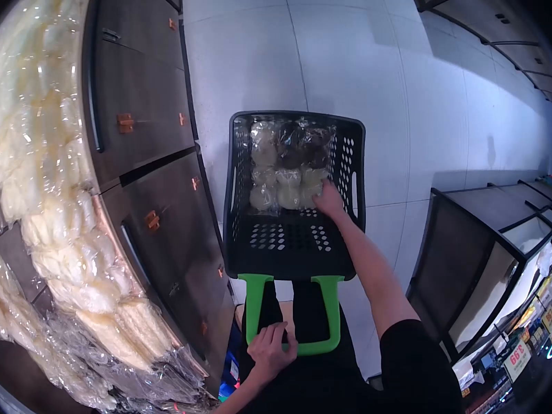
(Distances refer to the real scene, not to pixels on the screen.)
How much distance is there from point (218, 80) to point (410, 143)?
3.644 feet

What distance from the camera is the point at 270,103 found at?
3.147 feet

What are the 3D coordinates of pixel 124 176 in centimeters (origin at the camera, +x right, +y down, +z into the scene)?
(-36.8, -7.8, 42.0)

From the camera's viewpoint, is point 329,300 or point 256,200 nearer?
point 329,300

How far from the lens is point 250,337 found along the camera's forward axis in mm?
419

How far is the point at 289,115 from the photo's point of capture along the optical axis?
2.429ft

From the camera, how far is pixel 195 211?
0.873 metres

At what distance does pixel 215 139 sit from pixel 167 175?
1.456ft

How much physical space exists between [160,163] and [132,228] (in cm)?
26.1

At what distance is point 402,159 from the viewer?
3.511 feet

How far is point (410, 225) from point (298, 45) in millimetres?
1268

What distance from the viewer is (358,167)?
57.7 cm

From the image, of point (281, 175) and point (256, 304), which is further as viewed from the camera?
point (281, 175)

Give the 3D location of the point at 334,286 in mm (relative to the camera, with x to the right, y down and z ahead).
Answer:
(166, 221, 552)

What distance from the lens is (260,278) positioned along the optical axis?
1.804 feet

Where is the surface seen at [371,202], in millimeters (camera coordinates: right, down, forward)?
(593, -30, 1216)

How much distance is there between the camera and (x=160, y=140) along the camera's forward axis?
597 millimetres

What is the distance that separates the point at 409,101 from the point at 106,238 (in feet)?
4.610

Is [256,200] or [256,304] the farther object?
[256,200]

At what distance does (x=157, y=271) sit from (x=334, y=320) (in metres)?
0.488

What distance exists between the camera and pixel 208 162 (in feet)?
3.561
